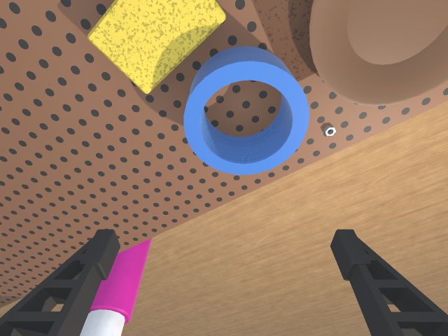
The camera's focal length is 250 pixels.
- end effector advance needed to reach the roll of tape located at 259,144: 13.9 cm.
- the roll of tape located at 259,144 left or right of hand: Right.
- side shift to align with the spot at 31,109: Left by 19.0 cm.
